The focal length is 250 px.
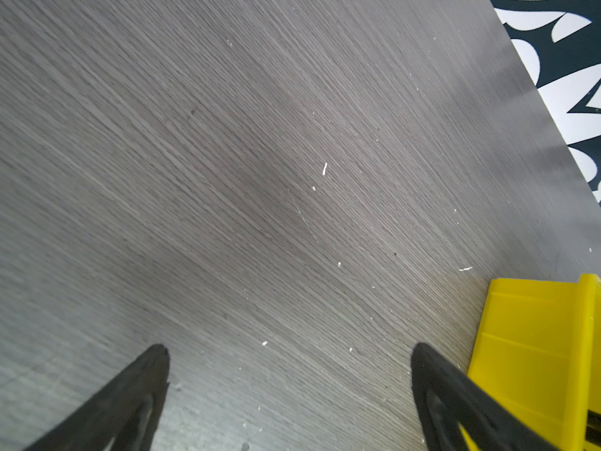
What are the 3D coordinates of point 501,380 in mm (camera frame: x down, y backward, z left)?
(126, -238, -173)

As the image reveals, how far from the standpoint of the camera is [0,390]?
0.093 m

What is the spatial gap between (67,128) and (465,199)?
0.339 m

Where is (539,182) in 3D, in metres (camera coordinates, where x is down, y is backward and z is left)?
(-0.060, -0.406, -0.351)

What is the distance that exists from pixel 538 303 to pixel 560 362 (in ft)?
0.164

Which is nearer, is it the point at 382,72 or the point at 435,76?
the point at 382,72

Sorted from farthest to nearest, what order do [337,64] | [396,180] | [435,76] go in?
1. [435,76]
2. [396,180]
3. [337,64]

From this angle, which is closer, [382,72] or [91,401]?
[91,401]

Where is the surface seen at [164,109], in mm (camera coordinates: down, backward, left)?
(-62, -136, 78)

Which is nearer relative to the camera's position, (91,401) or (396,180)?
(91,401)

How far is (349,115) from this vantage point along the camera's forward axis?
0.694 feet

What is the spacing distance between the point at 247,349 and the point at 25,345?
0.334ft

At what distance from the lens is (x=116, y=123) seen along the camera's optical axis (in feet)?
0.403

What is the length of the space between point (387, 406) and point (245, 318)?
13.7 cm

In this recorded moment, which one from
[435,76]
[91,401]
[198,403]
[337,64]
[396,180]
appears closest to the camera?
[91,401]

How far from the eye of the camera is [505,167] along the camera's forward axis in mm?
350

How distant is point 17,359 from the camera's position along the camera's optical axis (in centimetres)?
9.6

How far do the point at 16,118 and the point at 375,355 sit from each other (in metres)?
0.252

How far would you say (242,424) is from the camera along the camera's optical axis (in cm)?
14.4

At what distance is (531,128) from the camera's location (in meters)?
0.415

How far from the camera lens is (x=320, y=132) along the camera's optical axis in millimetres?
194

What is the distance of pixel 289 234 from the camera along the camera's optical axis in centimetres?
17.1

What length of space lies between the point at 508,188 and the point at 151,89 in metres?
0.409
